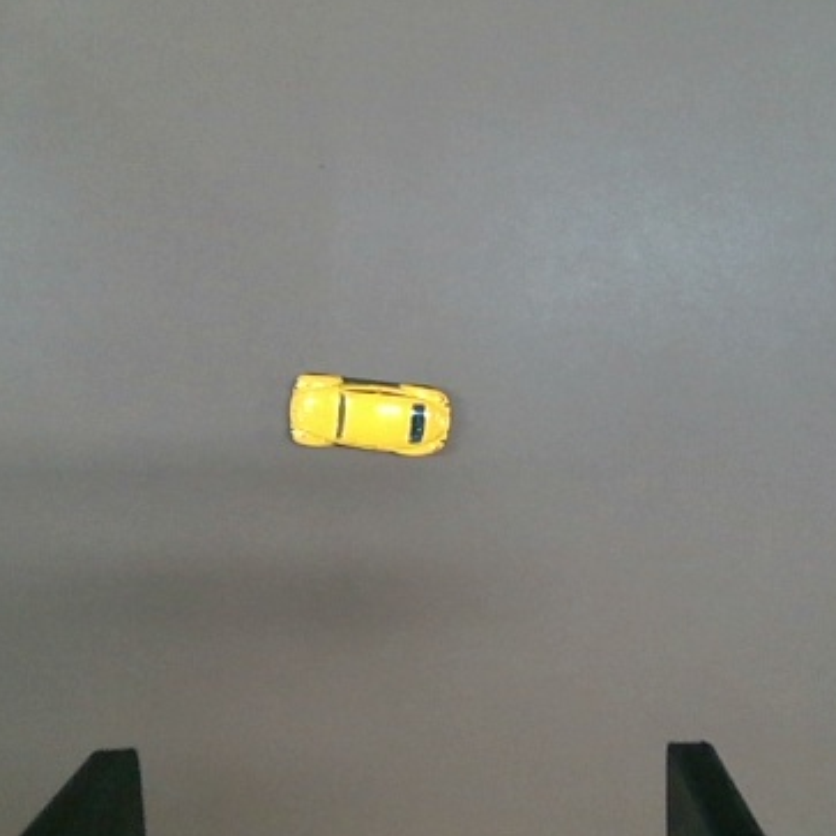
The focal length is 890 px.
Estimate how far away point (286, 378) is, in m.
0.603
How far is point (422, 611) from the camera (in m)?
0.618
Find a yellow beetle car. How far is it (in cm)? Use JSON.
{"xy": [355, 413], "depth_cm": 56.7}
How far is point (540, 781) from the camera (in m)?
0.629
